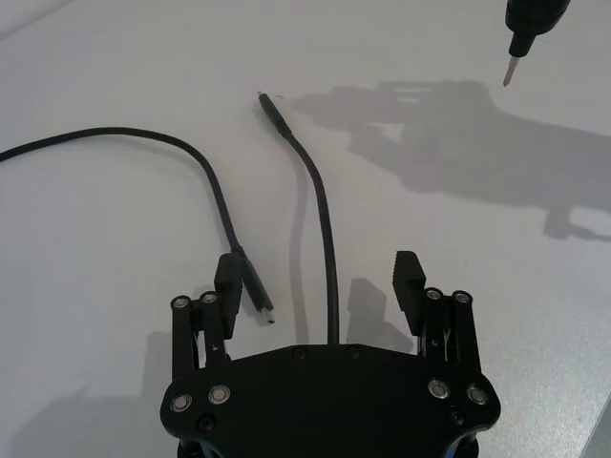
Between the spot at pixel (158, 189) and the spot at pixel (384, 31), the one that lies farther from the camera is the spot at pixel (384, 31).
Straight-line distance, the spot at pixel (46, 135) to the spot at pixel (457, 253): 26 cm.
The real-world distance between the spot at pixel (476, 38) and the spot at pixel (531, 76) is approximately 6 cm.
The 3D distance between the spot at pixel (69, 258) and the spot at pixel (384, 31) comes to 31 cm.
